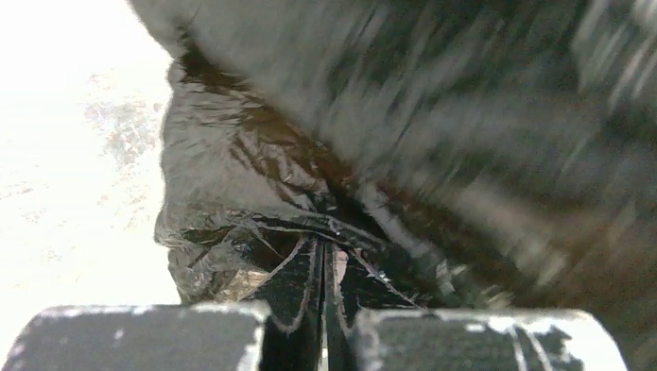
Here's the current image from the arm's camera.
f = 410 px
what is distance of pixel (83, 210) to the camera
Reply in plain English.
Pixel (83, 210) sits 40.5 cm from the camera.
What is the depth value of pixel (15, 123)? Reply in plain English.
From the viewpoint of this photo, pixel (15, 123) is 38.0 cm away.
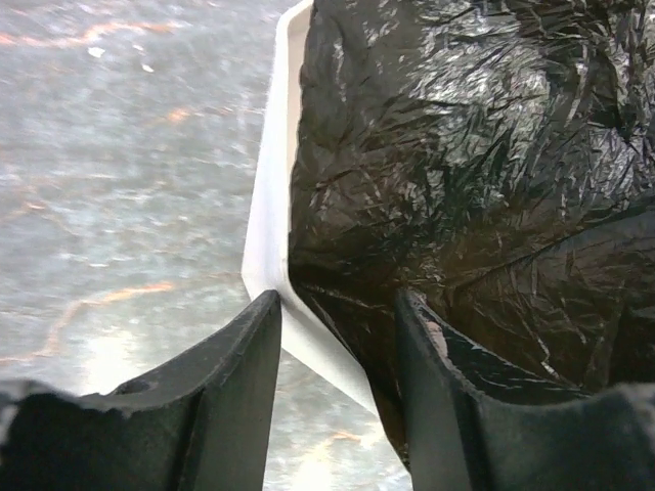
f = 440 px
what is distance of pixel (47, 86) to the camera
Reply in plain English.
Pixel (47, 86) sits 40.6 cm from the camera.
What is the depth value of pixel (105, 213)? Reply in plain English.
From the viewpoint of this photo, pixel (105, 213) is 39.3 cm away.
